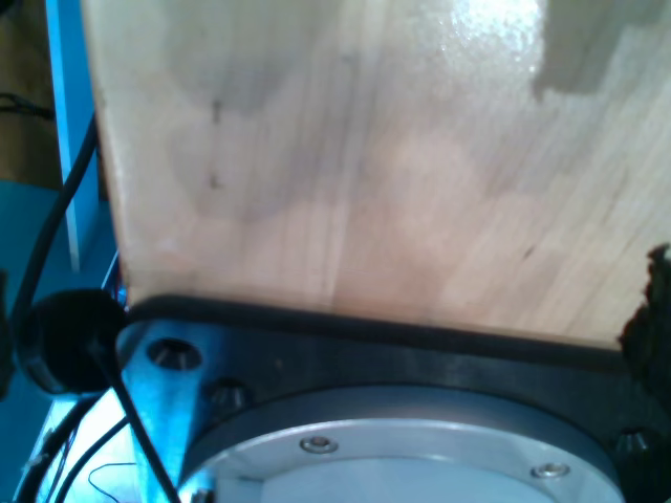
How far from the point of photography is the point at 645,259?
12.1 centimetres

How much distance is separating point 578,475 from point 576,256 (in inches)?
2.34

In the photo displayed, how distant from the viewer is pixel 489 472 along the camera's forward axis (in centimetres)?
14.6

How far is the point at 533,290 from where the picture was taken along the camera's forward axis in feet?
0.420

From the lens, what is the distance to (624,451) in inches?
6.31

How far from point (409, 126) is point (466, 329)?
0.053m

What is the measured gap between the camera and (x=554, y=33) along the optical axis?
0.091m

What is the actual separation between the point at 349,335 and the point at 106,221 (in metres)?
1.040

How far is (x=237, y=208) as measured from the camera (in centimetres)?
11.6

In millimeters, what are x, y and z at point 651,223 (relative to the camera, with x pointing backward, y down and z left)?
(-115, -6, -57)

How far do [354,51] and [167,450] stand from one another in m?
0.117

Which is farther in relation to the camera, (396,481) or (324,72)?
(396,481)

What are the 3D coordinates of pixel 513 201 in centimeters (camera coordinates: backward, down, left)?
(-11.2, -0.9, -3.2)

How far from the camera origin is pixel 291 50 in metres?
0.094

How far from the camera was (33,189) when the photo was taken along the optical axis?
1.128 m

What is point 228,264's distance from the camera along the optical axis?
0.126 meters

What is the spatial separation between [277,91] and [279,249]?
3.4cm

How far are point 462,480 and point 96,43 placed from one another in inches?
4.43

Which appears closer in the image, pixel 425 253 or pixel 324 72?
pixel 324 72

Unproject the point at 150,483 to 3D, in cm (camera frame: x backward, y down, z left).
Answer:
(-17.3, 6.1, 4.9)

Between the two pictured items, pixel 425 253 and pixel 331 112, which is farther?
pixel 425 253
